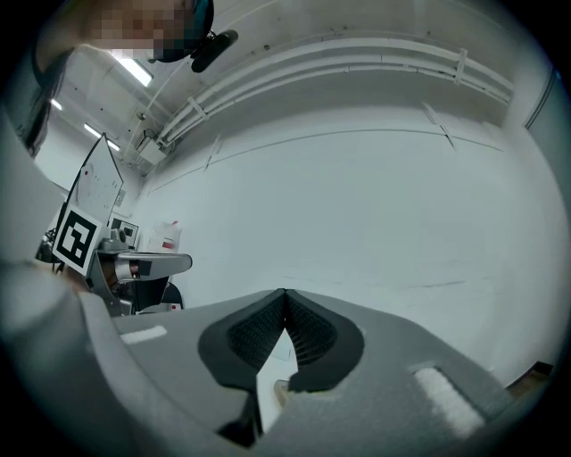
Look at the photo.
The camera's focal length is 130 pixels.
Input: Would you say point <388, 184> sits under 0.4 meters away from the camera?
Output: No
Input: What's the z-distance of point <293, 264> from the camera?
Output: 0.715 meters.
Input: Answer this for the image: point <211, 287> closer to the camera than point <280, 129>?
Output: Yes
Input: Need to know the nearer one: point <240, 268> or point <249, 156>.
Output: The nearer one is point <240, 268>.
Input: Tell me how far it is between point <211, 287> and point <280, 129>.
Output: roughly 1.543 meters
Input: What's the distance from my viewpoint to point <221, 228>?
Output: About 0.994 meters from the camera.
